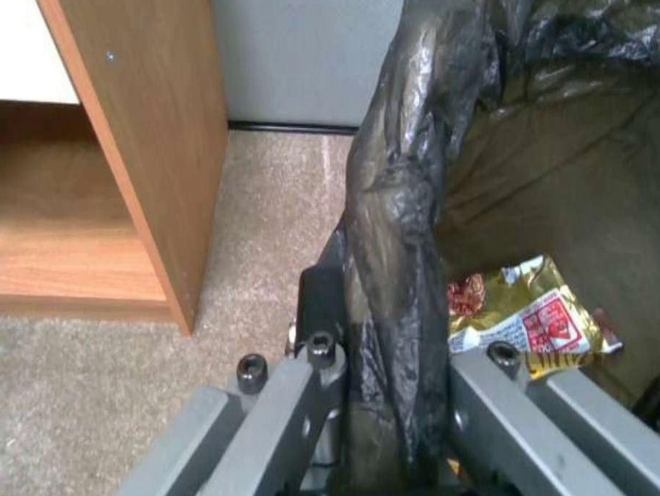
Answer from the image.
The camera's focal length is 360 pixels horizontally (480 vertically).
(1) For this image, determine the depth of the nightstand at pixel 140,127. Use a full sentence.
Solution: Along the camera's viewing axis, the nightstand at pixel 140,127 is 13.5 inches out.
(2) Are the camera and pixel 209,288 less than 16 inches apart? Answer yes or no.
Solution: No.
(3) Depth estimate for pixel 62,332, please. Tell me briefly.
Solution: The camera's distance to pixel 62,332 comes out to 19.7 inches.
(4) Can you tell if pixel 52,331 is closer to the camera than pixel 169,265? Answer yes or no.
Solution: No.
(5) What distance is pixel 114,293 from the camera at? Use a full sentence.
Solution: From the viewpoint of this photo, pixel 114,293 is 17.9 inches away.
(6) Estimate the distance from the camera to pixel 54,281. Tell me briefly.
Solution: The camera depth at pixel 54,281 is 17.8 inches.
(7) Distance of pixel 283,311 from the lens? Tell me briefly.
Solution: The picture puts pixel 283,311 at a depth of 21.0 inches.
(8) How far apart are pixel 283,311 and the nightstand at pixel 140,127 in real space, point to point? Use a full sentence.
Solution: The segment joining pixel 283,311 and the nightstand at pixel 140,127 has a length of 10.7 inches.
